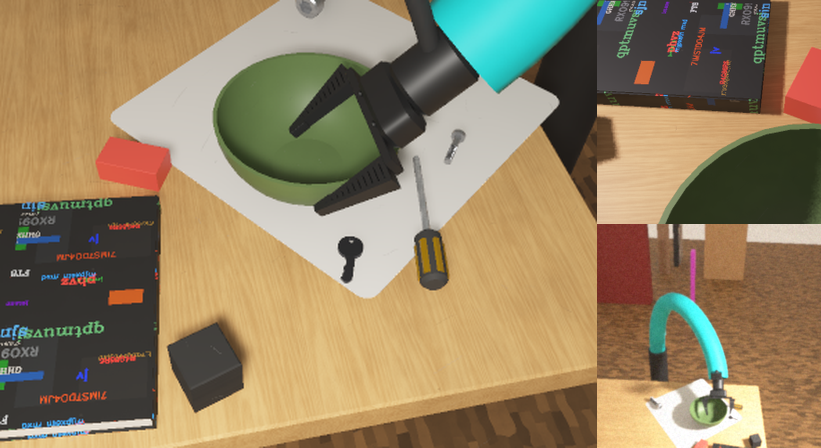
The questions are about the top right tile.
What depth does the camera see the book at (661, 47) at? 25.2cm.
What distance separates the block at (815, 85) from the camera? 20.5cm.
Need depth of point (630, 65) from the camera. 24.5cm.
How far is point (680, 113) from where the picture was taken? 23.3cm.
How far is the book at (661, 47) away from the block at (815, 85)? 12.1cm.
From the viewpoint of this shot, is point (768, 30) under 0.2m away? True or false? False.
